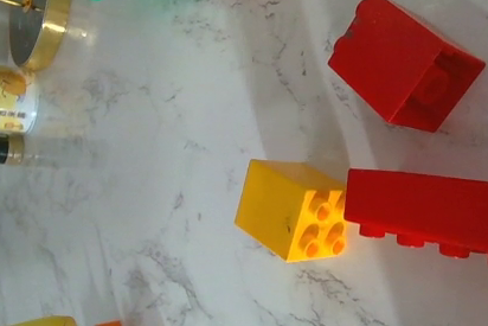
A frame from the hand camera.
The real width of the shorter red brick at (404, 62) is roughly three centimetres.
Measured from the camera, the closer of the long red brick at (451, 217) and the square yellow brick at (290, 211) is the long red brick.
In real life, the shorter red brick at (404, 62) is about five centimetres long.
